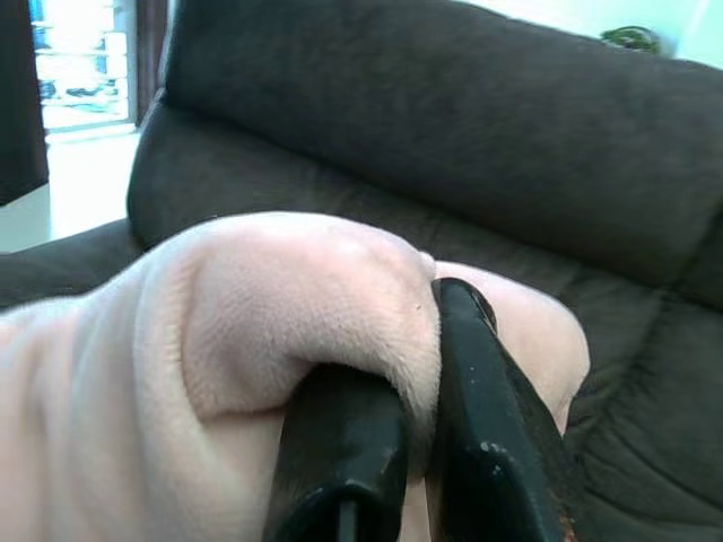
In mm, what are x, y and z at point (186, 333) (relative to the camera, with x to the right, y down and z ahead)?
(-25, 10, 64)

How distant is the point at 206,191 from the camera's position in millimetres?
553

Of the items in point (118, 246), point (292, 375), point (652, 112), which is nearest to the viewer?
point (292, 375)

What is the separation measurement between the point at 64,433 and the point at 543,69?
0.48 metres

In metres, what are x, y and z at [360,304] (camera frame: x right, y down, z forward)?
(0.000, 0.006, 0.060)

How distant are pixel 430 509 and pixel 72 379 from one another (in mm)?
64

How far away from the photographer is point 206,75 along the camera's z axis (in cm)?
54.4

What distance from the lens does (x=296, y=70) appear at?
0.49 m

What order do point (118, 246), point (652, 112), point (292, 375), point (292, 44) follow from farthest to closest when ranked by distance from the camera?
1. point (118, 246)
2. point (292, 44)
3. point (652, 112)
4. point (292, 375)

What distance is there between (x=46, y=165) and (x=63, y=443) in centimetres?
128.3

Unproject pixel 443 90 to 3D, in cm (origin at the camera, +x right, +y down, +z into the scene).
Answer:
(8.3, -17.1, 45.6)

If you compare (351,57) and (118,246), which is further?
(118,246)

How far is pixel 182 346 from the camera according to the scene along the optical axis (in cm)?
6.4

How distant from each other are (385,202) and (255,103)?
0.624 feet

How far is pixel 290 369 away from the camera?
6.1cm

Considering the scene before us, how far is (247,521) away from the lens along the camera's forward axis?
0.06m

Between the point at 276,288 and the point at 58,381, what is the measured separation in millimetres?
51

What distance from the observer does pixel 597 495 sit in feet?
1.63

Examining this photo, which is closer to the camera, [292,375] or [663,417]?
[292,375]

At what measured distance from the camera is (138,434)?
2.64 inches

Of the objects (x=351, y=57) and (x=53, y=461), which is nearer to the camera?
(x=53, y=461)

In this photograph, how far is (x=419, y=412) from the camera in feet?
0.20

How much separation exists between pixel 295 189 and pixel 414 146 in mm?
150
